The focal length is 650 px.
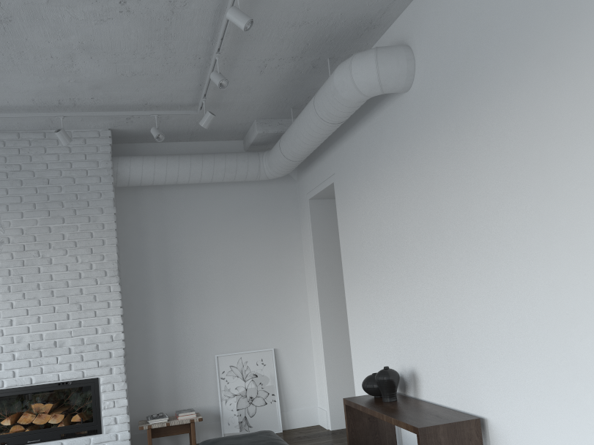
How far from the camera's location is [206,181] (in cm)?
681

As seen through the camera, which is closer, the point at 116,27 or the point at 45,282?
the point at 116,27

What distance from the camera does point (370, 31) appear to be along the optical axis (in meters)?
4.65

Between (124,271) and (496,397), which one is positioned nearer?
(496,397)

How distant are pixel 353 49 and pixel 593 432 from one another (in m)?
3.24

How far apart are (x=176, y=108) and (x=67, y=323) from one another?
2.23m

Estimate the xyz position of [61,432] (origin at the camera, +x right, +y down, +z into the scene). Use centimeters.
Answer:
(-214, 191, 595)

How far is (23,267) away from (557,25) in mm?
5075

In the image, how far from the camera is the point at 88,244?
6234mm

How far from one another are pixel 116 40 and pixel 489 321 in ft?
9.90

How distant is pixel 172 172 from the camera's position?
664 cm

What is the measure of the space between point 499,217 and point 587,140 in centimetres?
77

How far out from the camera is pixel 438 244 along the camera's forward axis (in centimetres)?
407

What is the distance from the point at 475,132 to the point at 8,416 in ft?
15.8

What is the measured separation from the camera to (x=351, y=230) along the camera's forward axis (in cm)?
569

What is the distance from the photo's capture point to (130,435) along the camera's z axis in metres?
6.08

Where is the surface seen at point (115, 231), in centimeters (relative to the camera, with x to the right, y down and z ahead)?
(-175, 9, 631)

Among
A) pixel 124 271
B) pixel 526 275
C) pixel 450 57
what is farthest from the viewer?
pixel 124 271

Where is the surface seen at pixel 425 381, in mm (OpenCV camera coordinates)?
(875, 1081, 4370)

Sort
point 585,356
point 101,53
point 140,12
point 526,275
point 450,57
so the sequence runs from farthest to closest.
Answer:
point 101,53 > point 140,12 > point 450,57 > point 526,275 > point 585,356

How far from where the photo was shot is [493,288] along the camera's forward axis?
3.46 metres

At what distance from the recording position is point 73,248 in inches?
245

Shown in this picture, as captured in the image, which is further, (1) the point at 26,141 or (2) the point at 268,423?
(2) the point at 268,423
